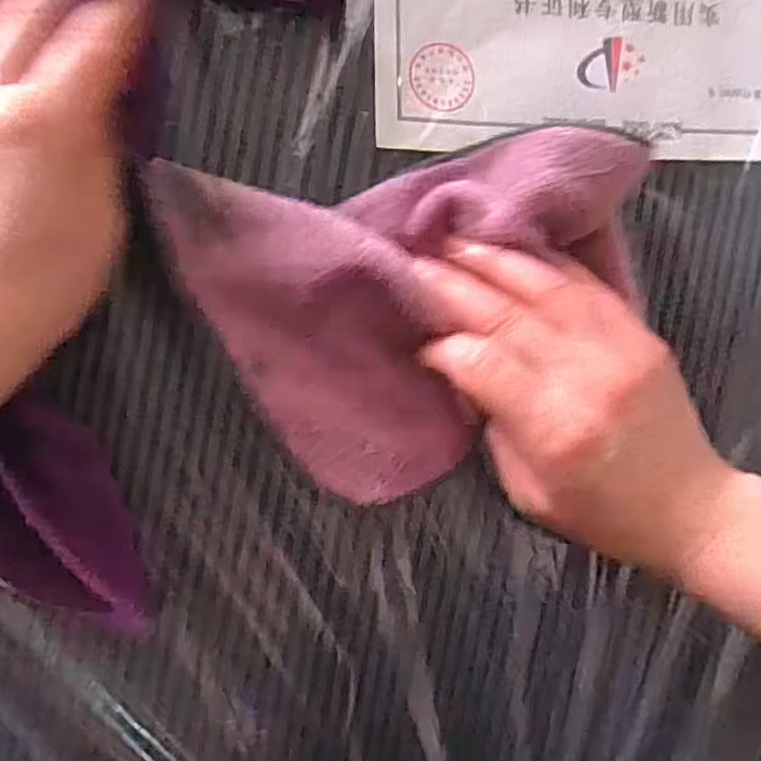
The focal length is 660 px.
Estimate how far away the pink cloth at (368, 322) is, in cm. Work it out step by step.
Opposite edges: (141, 176), (642, 176)
Actual span ≈ 19.6 cm
Span in pixels = 642 - 141 = 501 px
Depth = focal length · actual span / span in pixels = 660 · 19.6 / 501 = 25.8 cm
